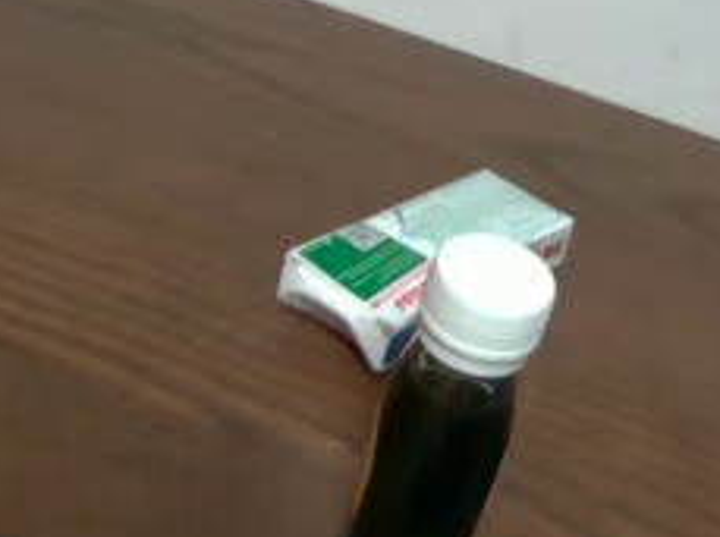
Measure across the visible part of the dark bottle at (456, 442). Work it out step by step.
Physical span ~ 3.2 cm
Opposite edges: (378, 416), (501, 457)
Apparent span = sqrt((501 - 378)**2 + (457 - 416)**2) = 130 px
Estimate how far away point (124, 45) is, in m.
0.514
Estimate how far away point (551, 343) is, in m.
0.407
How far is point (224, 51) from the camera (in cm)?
53.7
